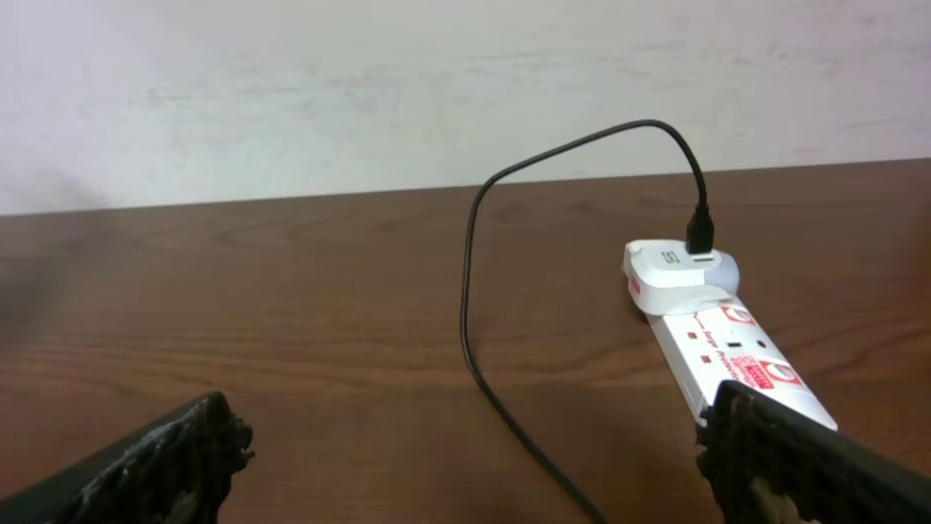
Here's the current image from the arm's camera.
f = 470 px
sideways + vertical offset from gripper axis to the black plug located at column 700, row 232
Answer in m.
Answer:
0.164 m right; 0.047 m down
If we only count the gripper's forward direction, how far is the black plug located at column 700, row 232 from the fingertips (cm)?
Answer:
23.4 cm
